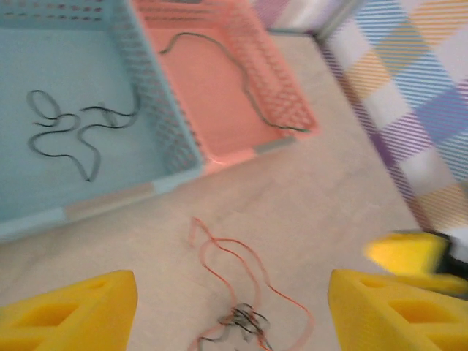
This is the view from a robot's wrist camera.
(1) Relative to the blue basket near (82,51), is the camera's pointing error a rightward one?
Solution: yes
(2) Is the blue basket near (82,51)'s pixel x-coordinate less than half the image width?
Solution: yes
